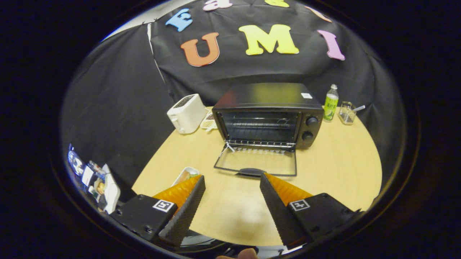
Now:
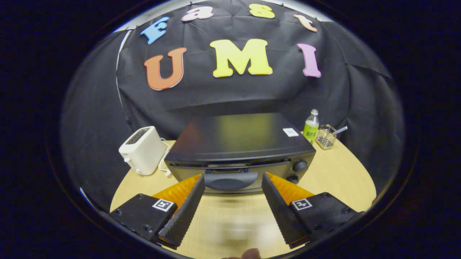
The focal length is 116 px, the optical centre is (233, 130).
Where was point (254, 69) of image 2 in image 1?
[282, 49]
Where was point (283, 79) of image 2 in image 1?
[309, 58]
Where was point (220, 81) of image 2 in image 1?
[253, 58]
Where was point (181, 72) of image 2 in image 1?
[217, 52]
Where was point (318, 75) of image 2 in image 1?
[342, 58]
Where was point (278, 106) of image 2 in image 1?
[306, 81]
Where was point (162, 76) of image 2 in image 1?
[201, 55]
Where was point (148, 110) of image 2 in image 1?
[190, 83]
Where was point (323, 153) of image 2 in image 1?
[343, 128]
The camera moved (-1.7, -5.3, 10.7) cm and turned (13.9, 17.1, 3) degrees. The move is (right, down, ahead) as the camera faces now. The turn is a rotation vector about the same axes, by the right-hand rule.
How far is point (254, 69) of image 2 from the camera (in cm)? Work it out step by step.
Same point in image 1: (282, 49)
Lens distortion: too large to triangulate
Estimated depth ≈ 58.2 cm
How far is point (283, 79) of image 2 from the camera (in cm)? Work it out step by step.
Same point in image 1: (309, 58)
Lens distortion: too large to triangulate
Estimated depth ≈ 60.4 cm
